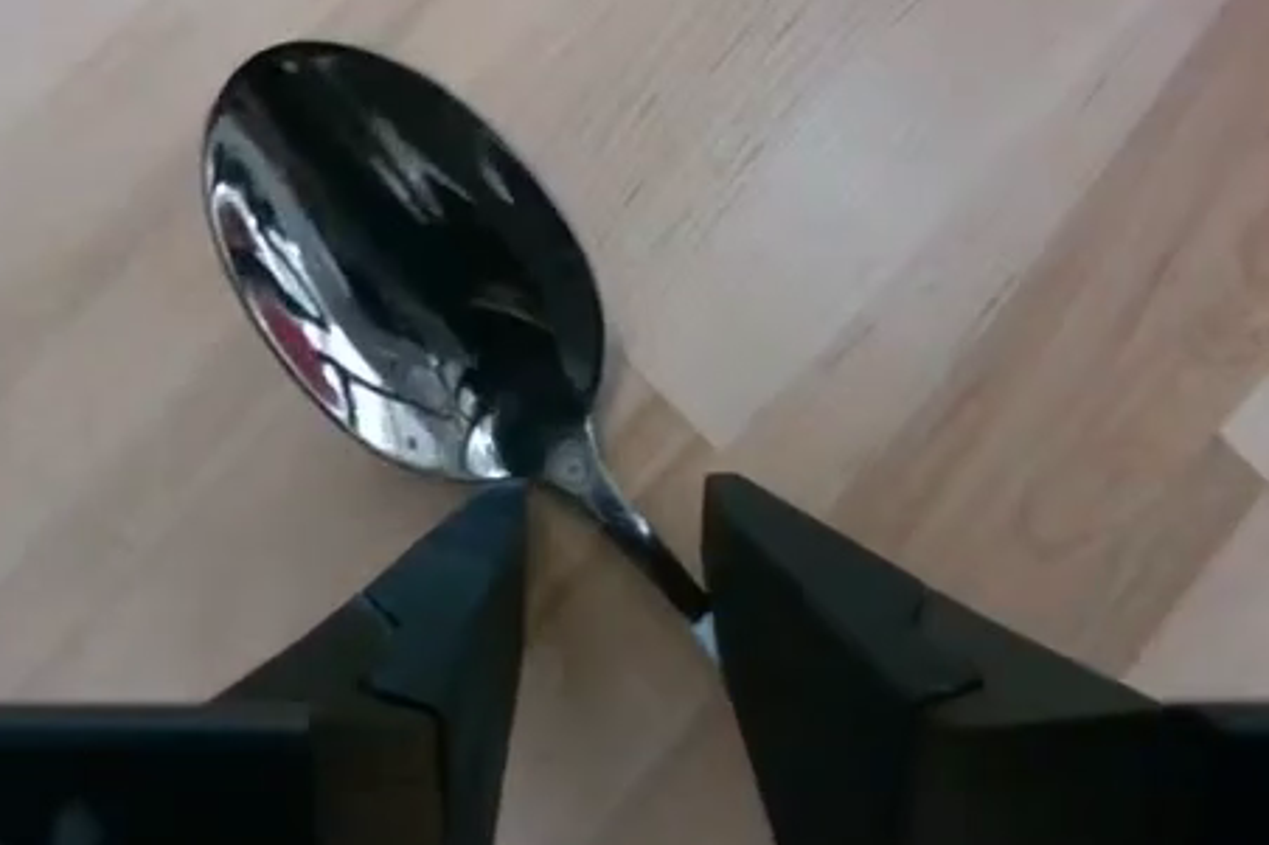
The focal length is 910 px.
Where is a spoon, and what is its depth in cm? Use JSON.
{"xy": [405, 265], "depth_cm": 9.3}
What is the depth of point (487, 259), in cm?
9.5
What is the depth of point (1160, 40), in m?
0.114
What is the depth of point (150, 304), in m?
0.106
